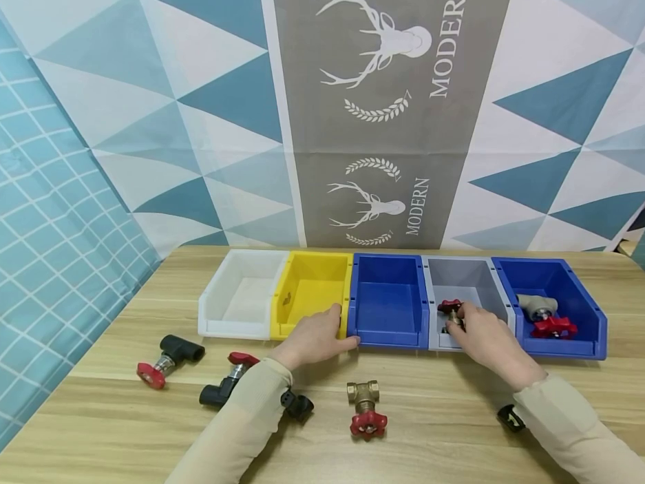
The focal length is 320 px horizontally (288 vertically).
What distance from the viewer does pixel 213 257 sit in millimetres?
757

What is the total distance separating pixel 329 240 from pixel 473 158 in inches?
13.47

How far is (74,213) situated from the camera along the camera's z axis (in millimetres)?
581

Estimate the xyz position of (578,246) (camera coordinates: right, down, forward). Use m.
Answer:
(0.541, 0.011, 0.646)

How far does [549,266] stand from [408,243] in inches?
10.45

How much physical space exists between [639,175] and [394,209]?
0.420 m

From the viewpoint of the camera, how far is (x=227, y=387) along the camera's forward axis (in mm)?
444

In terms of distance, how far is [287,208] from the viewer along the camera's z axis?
0.670 meters

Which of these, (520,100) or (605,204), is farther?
(605,204)

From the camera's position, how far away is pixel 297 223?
0.701 m

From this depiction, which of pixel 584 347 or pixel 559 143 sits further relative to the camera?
pixel 559 143

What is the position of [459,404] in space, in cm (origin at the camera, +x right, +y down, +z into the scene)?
(18.6, 24.5, 42.5)

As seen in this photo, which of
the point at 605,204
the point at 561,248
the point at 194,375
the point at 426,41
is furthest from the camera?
the point at 561,248

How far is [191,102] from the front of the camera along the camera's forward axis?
533mm

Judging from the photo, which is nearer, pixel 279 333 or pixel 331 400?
pixel 331 400

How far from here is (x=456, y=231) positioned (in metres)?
0.655

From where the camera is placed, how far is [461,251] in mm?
690

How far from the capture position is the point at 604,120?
1.547 ft

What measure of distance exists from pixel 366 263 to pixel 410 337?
17.5 cm

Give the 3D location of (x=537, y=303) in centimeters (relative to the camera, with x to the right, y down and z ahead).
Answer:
(35.8, 11.4, 51.5)

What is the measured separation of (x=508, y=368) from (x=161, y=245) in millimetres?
725

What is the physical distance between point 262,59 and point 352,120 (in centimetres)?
16.2

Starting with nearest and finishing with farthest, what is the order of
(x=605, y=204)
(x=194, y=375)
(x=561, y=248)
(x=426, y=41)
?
(x=426, y=41) < (x=194, y=375) < (x=605, y=204) < (x=561, y=248)
